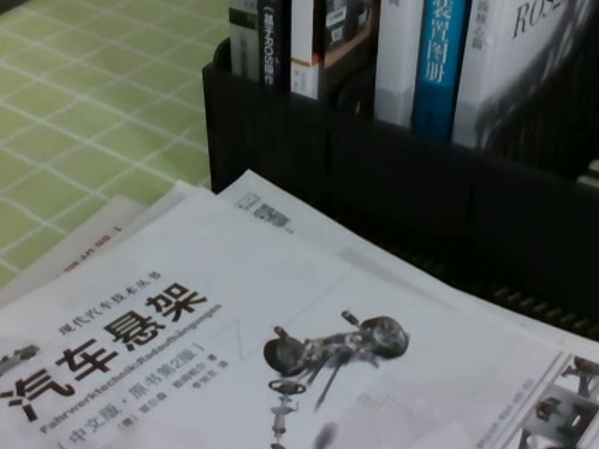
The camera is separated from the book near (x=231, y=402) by 0.327 metres.
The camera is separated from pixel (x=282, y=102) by 0.444 metres.
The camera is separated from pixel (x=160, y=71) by 0.652 metres.
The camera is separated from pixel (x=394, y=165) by 0.414 metres.
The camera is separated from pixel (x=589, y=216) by 0.368 metres.
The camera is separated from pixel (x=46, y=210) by 0.510 metres.
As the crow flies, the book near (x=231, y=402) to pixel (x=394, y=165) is 0.149 metres.
